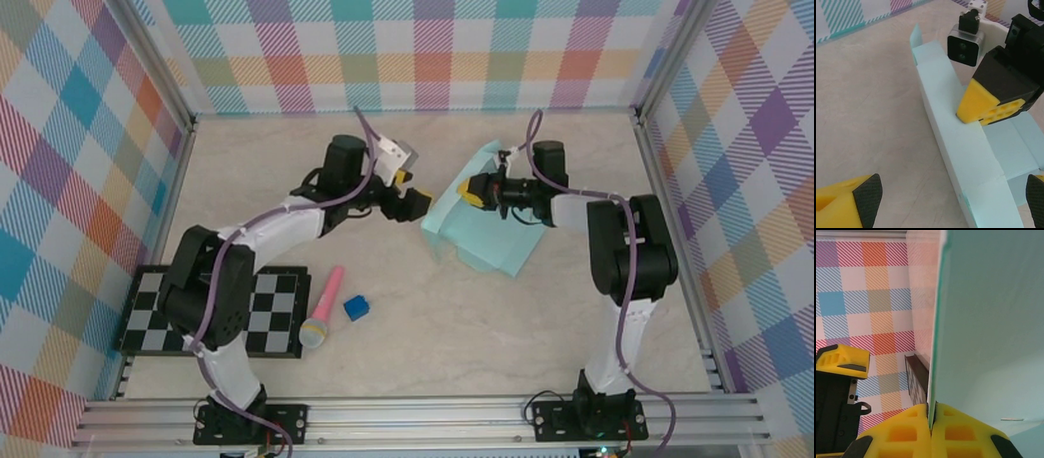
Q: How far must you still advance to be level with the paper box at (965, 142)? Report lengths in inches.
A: 2.8
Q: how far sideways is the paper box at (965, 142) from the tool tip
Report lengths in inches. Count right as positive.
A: 0.4
